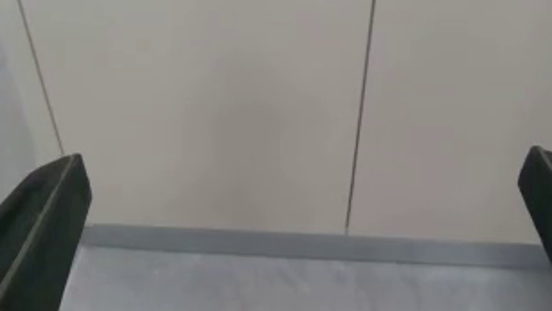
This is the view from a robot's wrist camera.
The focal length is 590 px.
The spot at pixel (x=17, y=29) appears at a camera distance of 0.71m.
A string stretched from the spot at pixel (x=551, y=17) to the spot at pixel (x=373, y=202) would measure 0.35m.
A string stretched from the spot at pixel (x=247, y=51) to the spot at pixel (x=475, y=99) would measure 0.30m.
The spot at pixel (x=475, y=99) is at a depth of 0.76m.
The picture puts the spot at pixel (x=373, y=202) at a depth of 0.88m.
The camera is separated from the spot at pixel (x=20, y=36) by 0.72m.
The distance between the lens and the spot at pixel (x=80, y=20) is 0.70m.
